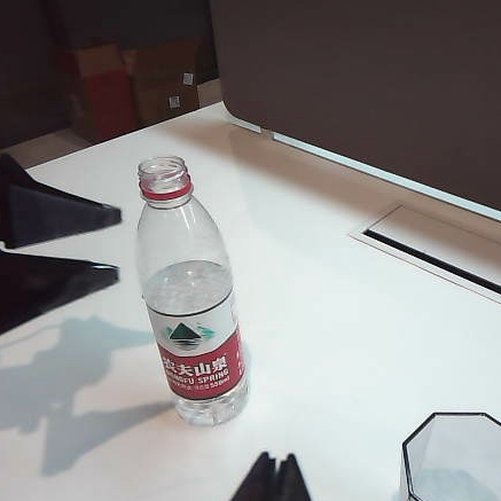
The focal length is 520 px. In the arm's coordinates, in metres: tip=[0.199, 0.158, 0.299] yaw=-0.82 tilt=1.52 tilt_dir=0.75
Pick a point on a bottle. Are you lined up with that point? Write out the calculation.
Bottle: pixel (182, 266)
Where the gripper would land if it went straight down: below the picture
Offset right in the picture ≈ -0.087 m
Offset up in the picture ≈ 0.222 m
Picture right, in the arm's axes = (cos(yaw), sin(yaw)) = (cos(-0.82), sin(-0.82)) = (0.682, -0.731)
Picture up, in the arm's axes = (-sin(yaw), cos(yaw)) = (0.731, 0.682)
Move = offset right * picture right + offset up * picture up = -0.087 * (0.682, -0.731) + 0.222 * (0.731, 0.682) = (0.103, 0.215) m
New position = tip + move = (0.199, 0.158) + (0.103, 0.215) = (0.302, 0.373) m
Distance to move = sqrt(0.103^2 + 0.215^2) = 0.238 m
Lined up (within 0.02 m)? 0.238 >= 0.02, so no
